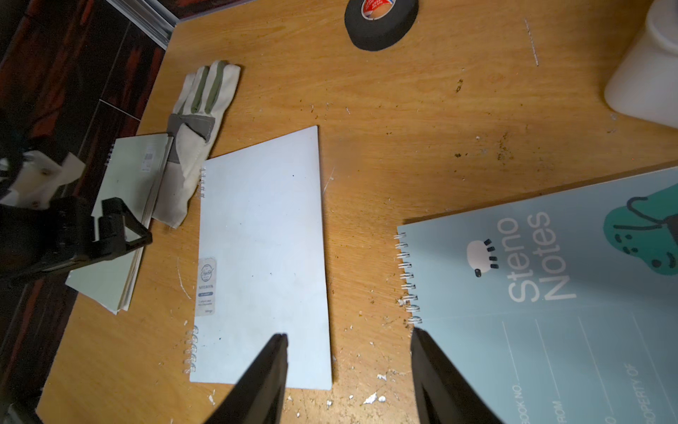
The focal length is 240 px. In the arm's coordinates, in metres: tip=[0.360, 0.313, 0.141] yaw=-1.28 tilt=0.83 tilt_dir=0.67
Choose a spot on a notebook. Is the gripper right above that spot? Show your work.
Notebook: at (540, 284)
Going straight down, the gripper lands at: (398, 314)
Error right in the picture ≈ 0.105 m
Error up in the picture ≈ 0.024 m
Picture right, in the arm's axes = (cos(yaw), sin(yaw)) = (cos(-1.28), sin(-1.28)) = (0.287, -0.958)
Picture up, in the arm's axes = (-sin(yaw), cos(yaw)) = (0.958, 0.287)
Move = error right × picture right + error up × picture up = 0.105 × (0.287, -0.958) + 0.024 × (0.958, 0.287) = (0.053, -0.094) m
New position = tip + move = (0.360, 0.313) + (0.053, -0.094) = (0.413, 0.219) m
Length of the move = √(0.053² + (-0.094)²) = 0.108 m
Lined up (within 0.02 m)? 0.108 ≥ 0.02, so no
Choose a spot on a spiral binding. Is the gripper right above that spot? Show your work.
Spiral binding: at (189, 361)
Going straight down, the gripper lands at: (398, 314)
Error right in the picture ≈ -0.253 m
Error up in the picture ≈ -0.059 m
Picture right, in the arm's axes = (cos(yaw), sin(yaw)) = (cos(-1.28), sin(-1.28)) = (0.287, -0.958)
Picture up, in the arm's axes = (-sin(yaw), cos(yaw)) = (0.958, 0.287)
Move = error right × picture right + error up × picture up = -0.253 × (0.287, -0.958) + (-0.059) × (0.958, 0.287) = (-0.129, 0.225) m
New position = tip + move = (0.360, 0.313) + (-0.129, 0.225) = (0.231, 0.538) m
Length of the move = √((-0.129)² + 0.225²) = 0.259 m
Lined up (within 0.02 m)? 0.259 ≥ 0.02, so no
